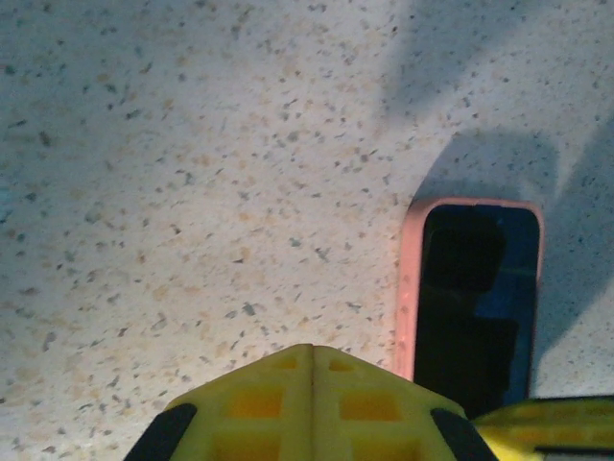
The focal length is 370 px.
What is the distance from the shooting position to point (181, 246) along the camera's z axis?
110 millimetres

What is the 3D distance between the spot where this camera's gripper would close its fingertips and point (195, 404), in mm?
37

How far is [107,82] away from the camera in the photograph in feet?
0.325

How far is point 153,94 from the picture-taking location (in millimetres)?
104

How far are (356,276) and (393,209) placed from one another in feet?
0.097

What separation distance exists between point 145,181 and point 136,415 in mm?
67

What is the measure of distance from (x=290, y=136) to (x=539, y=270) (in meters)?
0.128

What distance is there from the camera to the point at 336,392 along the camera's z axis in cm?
6.7

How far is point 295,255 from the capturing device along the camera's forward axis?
12.7cm

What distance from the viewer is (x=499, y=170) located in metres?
0.170

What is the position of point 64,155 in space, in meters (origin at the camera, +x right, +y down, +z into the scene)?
(-0.063, -0.019, 0.096)

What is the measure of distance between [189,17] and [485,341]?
0.553 feet

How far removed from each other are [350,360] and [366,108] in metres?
0.092

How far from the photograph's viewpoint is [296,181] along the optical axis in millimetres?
125

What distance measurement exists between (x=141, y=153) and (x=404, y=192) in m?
0.095

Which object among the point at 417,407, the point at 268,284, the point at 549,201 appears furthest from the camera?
the point at 549,201

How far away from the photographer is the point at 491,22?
162 mm

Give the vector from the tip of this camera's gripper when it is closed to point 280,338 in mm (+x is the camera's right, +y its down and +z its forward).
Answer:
(-10, 2, 33)

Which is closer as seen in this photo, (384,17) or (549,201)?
(384,17)

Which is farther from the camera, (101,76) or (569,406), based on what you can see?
(569,406)

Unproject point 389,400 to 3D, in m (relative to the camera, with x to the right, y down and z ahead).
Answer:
(0.015, 0.031, 0.068)

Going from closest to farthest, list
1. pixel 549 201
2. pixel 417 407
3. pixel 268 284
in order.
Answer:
pixel 417 407 < pixel 268 284 < pixel 549 201

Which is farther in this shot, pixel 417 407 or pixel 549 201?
pixel 549 201

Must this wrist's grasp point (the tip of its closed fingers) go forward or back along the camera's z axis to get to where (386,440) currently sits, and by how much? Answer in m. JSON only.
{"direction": "back", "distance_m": 0.037}

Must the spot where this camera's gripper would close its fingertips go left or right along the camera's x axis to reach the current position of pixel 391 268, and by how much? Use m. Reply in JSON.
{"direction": "right", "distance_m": 0.032}

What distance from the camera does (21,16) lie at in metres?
0.090

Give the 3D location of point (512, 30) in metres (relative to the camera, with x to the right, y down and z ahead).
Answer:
(0.094, -0.091, 0.168)
